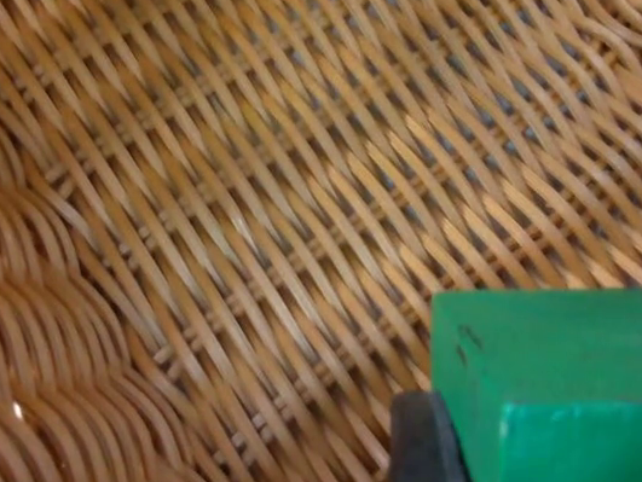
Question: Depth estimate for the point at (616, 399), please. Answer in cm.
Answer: It's 7.6 cm away.

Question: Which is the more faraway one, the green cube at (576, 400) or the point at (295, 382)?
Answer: The point at (295, 382) is the farther one.

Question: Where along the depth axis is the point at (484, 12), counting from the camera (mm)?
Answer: It's about 177 mm away.

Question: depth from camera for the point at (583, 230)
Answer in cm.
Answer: The depth is 16.0 cm.

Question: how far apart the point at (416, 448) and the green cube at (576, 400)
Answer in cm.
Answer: Estimated: 2.6 cm.

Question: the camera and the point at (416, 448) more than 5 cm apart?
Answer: yes

